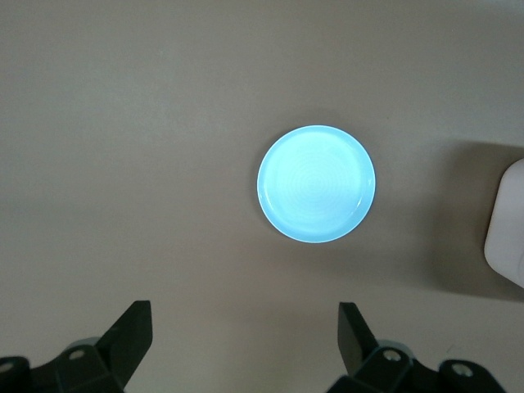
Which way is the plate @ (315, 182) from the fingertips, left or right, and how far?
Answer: right: 0.092 m
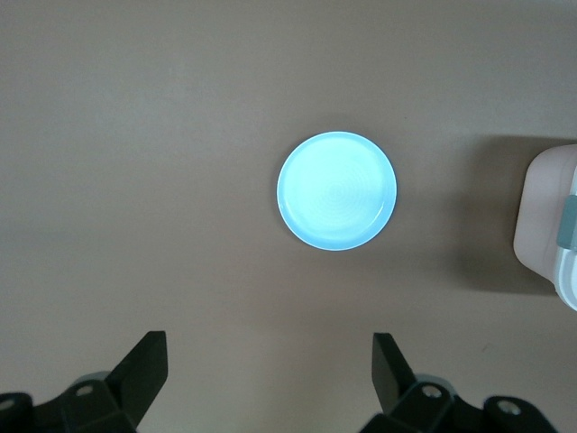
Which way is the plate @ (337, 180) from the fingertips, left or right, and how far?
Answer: right: 0.083 m
